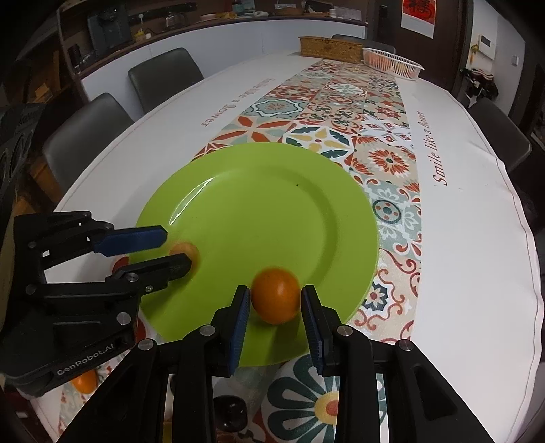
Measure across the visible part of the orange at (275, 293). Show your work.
Physical span ~ 3.3 cm
Edge pixels: (275, 267), (275, 325)
Span in the image = 325 - 267 = 58 px
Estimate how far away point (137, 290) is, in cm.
8.8
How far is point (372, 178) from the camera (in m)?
0.218
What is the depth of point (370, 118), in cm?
30.1
